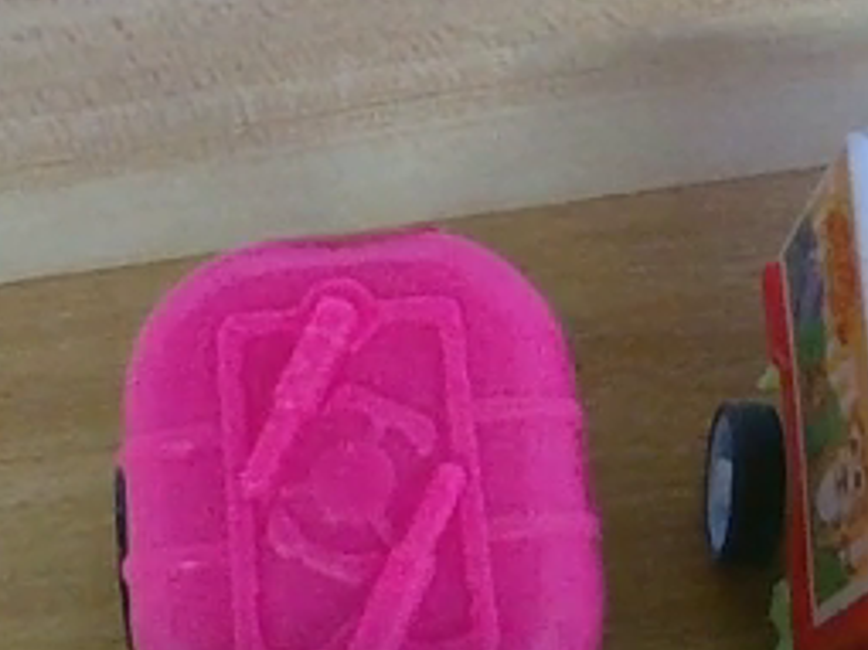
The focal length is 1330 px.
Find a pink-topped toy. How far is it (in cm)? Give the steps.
Location: (362, 539)
Endpoints: (126, 531), (587, 491)
Size in the image = √((587 − 126)² + (531 − 491)²) = 463 px
Actual size ≈ 2.4 cm
Depth = focal length × actual size ÷ size in the image = 1330 × 2.4 ÷ 463 = 6.9 cm
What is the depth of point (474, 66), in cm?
13.3
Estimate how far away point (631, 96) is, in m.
0.131
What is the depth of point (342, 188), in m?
0.128
